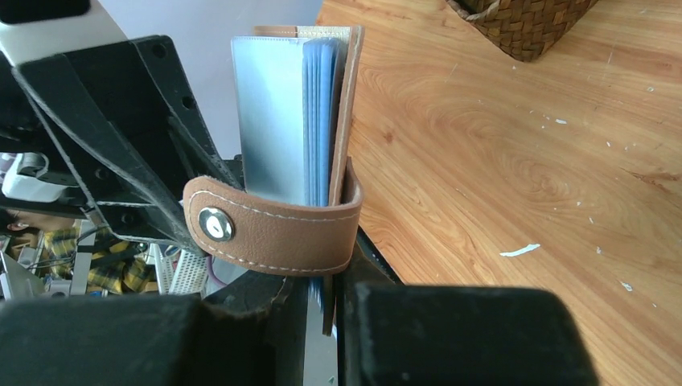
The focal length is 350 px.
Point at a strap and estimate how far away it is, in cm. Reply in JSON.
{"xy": [292, 240], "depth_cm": 8.8}
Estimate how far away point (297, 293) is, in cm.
9.8
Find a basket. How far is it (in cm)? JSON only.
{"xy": [524, 24], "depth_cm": 25.5}
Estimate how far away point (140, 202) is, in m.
0.183
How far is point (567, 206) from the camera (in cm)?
25.4
